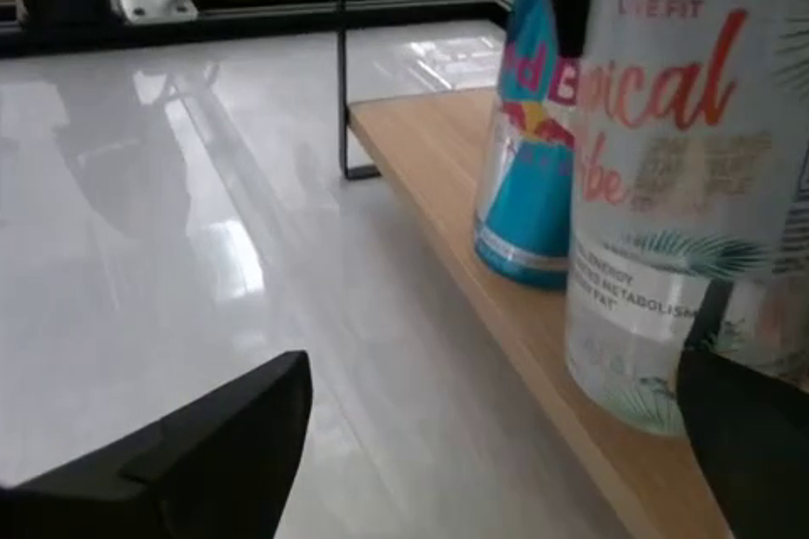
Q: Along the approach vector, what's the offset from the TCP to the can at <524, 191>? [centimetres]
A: 8.3 cm
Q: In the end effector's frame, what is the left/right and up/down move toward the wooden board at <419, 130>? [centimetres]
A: left: 2.4 cm; up: 3.3 cm
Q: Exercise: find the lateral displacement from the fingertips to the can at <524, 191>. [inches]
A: right: 0.6 in
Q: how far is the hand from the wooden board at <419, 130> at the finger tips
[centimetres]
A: 20.1 cm
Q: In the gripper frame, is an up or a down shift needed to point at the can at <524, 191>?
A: up
